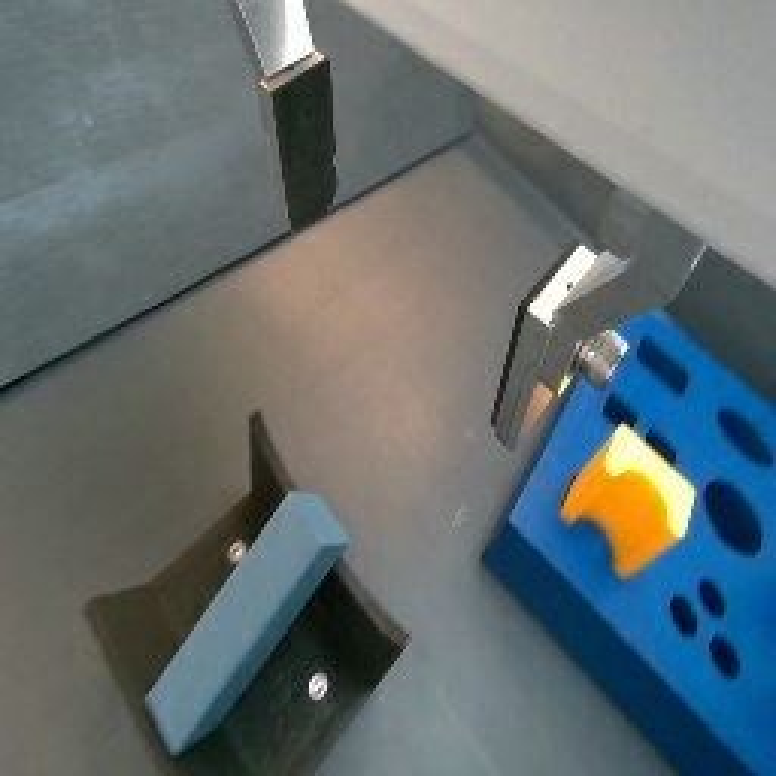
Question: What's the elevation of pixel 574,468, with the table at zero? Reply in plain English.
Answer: Relative to the table, the height of pixel 574,468 is 5.0 centimetres.

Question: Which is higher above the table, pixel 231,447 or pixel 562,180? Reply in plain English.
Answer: Of pixel 231,447 and pixel 562,180, pixel 562,180 is higher.

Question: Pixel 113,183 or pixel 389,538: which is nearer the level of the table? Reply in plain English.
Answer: Of pixel 113,183 and pixel 389,538, pixel 389,538 is lower.

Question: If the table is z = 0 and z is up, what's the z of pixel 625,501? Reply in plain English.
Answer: Relative to the table, the height of pixel 625,501 is 7.9 centimetres.

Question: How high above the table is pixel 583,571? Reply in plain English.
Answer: Measured up from the table, pixel 583,571 is at 5.0 centimetres.

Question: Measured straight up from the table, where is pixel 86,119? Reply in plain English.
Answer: Pixel 86,119 is 7.8 centimetres above the table.

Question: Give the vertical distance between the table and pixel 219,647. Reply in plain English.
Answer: Relative to the table, the height of pixel 219,647 is 6.4 centimetres.

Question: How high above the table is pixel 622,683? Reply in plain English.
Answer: Relative to the table, the height of pixel 622,683 is 2.1 centimetres.

